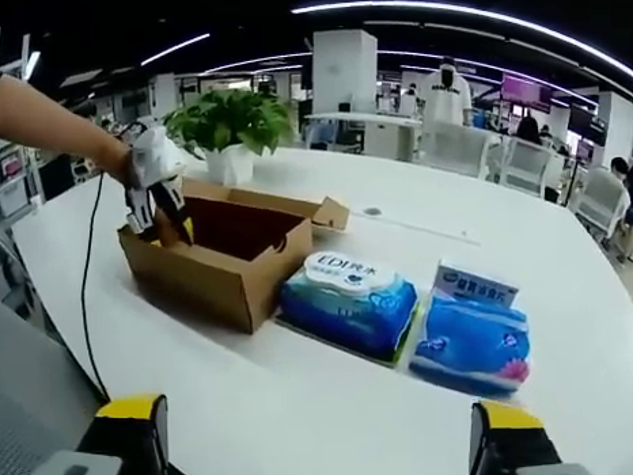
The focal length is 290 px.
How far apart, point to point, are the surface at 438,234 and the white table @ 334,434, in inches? ~17.9in
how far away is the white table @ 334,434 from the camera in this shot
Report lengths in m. I'd say 0.211m.
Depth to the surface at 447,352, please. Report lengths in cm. The depth is 25.0cm.
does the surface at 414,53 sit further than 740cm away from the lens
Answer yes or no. no
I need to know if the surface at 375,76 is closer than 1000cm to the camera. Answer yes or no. yes
